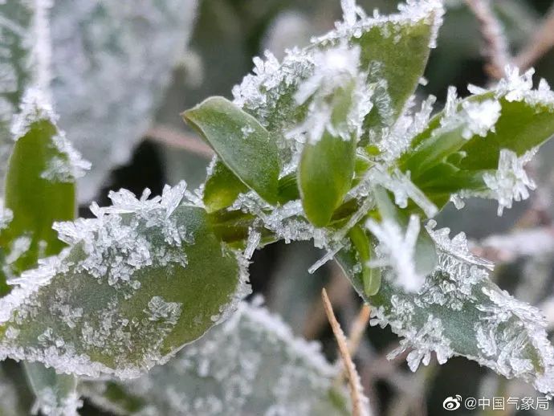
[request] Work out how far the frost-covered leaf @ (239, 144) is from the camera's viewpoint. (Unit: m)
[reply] about 0.074 meters
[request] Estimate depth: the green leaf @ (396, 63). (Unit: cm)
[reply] about 8.0 centimeters
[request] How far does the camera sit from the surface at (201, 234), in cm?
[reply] about 7.8 centimeters
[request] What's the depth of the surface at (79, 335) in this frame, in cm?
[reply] about 7.7 centimeters
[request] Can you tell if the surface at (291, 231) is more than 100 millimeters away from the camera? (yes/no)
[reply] no
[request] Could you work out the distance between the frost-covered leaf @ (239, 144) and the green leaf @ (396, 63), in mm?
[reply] about 15 millimeters
